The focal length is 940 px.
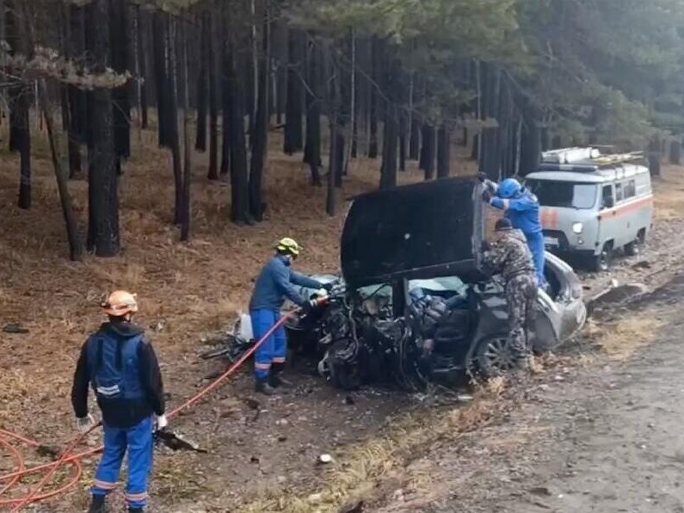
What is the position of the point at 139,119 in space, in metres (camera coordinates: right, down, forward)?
(-7.02, -4.76, 32.62)

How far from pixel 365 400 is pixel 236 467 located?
7.35 feet

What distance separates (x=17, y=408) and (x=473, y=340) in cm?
524

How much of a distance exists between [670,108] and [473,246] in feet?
108

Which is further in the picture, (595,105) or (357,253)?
(595,105)

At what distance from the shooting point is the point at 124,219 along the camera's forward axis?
66.7ft

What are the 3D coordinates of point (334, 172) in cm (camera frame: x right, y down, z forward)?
(-20, -211, 2369)

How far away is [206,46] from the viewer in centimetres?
2409

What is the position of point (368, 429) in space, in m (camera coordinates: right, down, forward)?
(0.29, 1.87, 10.12)

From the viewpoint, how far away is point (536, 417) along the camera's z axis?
29.7ft

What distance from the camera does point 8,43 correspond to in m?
16.9

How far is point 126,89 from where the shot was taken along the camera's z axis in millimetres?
22821

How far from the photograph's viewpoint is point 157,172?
2559cm

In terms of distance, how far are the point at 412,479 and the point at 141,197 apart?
1574 centimetres

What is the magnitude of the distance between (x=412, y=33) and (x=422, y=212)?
9312 millimetres

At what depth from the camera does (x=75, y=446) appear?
350 inches

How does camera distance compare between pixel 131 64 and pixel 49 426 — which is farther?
pixel 131 64

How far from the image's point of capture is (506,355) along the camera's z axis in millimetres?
10893

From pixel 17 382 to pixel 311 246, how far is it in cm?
1039

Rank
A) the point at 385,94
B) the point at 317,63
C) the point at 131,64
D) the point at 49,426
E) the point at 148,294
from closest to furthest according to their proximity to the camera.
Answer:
the point at 49,426, the point at 148,294, the point at 131,64, the point at 385,94, the point at 317,63

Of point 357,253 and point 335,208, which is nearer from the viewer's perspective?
point 357,253

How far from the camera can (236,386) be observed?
37.5 feet

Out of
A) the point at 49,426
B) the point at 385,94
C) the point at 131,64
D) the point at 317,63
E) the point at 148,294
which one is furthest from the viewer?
the point at 317,63
